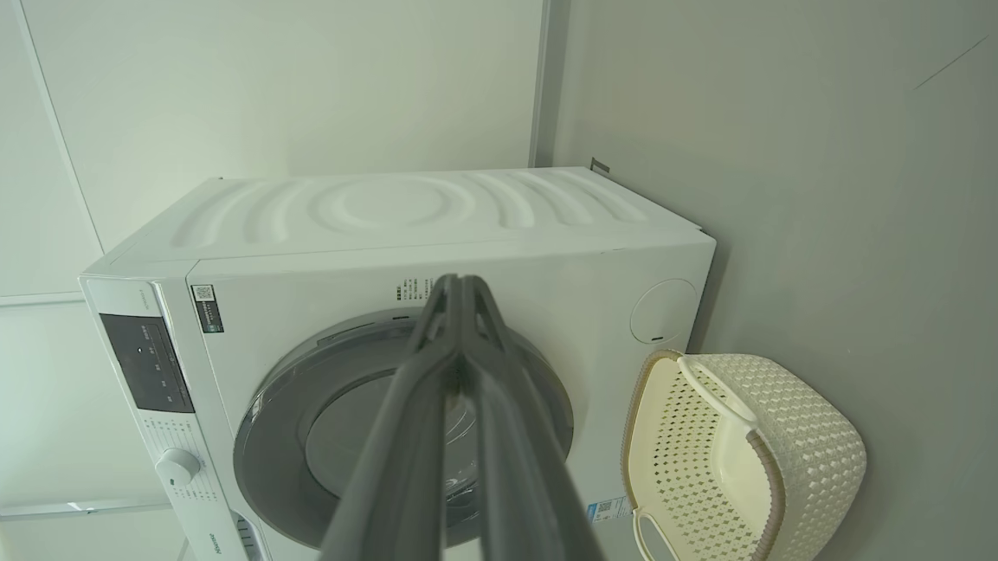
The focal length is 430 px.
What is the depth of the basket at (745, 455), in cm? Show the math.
Actual size ≈ 29.1 cm
Endpoints: (623, 455), (866, 455)
Apparent size = 866 − 623 = 243 px
Distance = focal length × actual size ÷ apparent size = 430 × 29.1 ÷ 243 = 51.5 cm
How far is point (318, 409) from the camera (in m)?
0.557
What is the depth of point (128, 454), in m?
1.356
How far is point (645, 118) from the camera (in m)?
0.722
